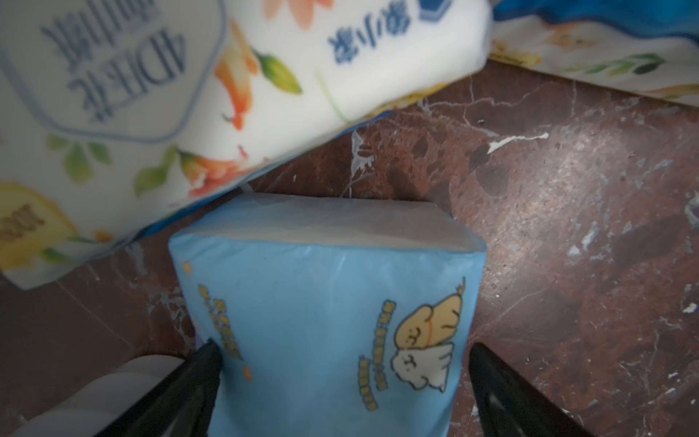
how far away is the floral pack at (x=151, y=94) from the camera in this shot 0.048 m
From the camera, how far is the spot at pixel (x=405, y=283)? 0.071 m
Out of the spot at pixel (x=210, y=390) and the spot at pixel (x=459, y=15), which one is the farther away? The spot at pixel (x=210, y=390)
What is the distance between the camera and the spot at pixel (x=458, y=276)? 0.071 m
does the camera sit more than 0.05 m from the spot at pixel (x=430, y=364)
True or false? True
